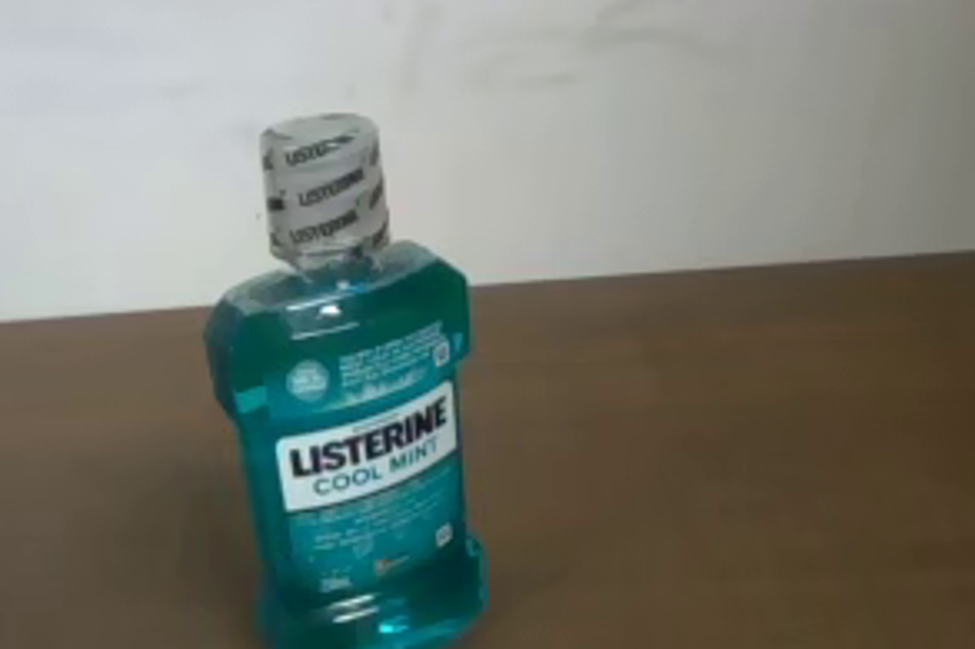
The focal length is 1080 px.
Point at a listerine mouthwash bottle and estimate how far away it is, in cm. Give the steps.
Position in the image: (341, 331)
Edges: (228, 409), (457, 393)
Apparent size = sqrt((457 - 228)**2 + (409 - 393)**2) = 230 px
Physical size ~ 6.7 cm
Depth = focal length * physical size / apparent size = 1080 * 6.7 / 230 = 31.5 cm
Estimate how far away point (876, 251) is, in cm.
61.5
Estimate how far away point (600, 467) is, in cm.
44.8
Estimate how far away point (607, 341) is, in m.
0.55
